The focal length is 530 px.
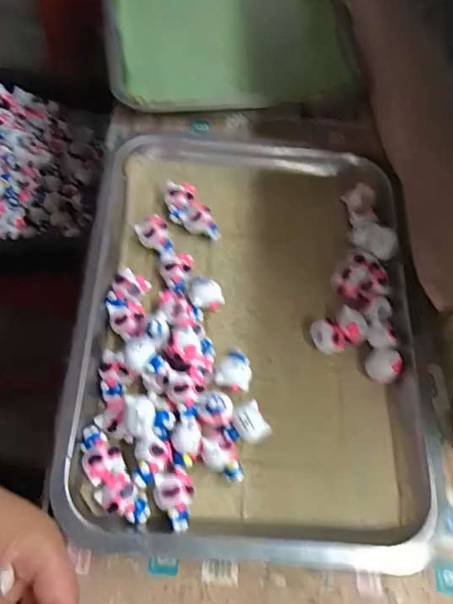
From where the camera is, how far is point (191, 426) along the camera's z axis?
0.36 metres

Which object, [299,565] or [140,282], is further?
[140,282]

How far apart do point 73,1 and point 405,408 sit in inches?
46.83

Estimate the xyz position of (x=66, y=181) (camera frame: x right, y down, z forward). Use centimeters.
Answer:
(-20.6, -15.4, 67.5)

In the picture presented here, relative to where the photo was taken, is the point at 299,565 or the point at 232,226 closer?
the point at 299,565

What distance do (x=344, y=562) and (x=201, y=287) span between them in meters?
0.21

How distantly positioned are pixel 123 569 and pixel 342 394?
0.643 feet

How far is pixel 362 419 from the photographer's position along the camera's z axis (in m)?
0.40

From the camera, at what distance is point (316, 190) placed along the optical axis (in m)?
0.49

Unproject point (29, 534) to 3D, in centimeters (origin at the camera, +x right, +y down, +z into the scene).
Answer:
(-10.8, 12.6, 28.3)

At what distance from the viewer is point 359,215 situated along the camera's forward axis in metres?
0.46

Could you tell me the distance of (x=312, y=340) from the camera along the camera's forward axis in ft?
1.36

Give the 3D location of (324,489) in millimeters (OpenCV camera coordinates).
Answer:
(68, 129, 367)

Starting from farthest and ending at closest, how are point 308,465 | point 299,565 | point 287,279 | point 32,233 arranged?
point 32,233
point 287,279
point 308,465
point 299,565

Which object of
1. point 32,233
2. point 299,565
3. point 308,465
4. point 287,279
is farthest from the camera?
point 32,233

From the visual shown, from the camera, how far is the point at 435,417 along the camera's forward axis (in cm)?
40.4

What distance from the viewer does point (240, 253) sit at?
0.46 meters

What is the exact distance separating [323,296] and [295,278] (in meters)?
0.03

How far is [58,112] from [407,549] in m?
0.71

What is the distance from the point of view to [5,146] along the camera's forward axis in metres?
0.66

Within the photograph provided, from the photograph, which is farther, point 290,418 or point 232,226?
point 232,226

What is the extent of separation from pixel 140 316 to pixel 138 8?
559mm

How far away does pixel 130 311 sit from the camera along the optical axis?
1.289 feet
